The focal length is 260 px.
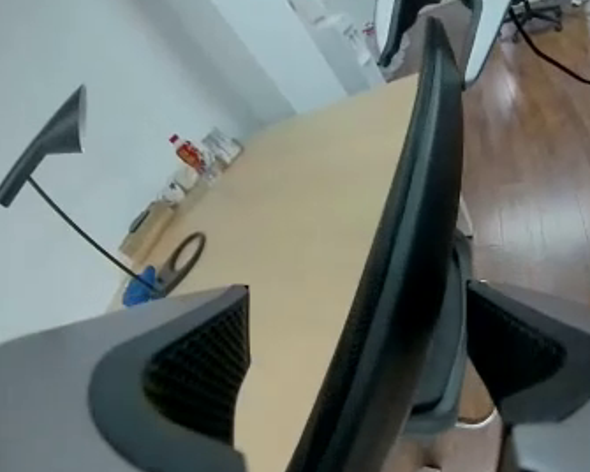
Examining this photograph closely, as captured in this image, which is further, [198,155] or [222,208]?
[198,155]

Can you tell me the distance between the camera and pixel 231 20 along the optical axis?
0.981 m

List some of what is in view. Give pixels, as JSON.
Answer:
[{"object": "thin mesh backrest", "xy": [407, 215]}]

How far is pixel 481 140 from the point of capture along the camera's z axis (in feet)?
3.798

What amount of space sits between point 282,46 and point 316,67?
301mm

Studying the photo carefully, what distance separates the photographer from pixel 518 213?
875 millimetres

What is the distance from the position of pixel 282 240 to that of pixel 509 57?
219.2cm

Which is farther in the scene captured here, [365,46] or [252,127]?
[365,46]

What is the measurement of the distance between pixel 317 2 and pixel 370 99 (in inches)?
59.00

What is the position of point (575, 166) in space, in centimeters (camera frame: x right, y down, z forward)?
(120.8, -21.5, 73.0)

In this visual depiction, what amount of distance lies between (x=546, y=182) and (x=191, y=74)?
177.8 cm

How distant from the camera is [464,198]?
110.3cm

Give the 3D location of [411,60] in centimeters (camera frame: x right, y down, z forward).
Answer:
(120.4, -185.3, 221.0)

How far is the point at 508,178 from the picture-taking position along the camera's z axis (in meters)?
0.965

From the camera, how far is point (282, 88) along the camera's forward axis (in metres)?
1.231

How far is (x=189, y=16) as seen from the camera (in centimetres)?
101.2

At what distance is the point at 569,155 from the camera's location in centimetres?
75.9

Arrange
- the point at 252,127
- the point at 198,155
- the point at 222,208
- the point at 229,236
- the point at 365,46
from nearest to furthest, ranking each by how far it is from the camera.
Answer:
the point at 229,236
the point at 222,208
the point at 198,155
the point at 252,127
the point at 365,46
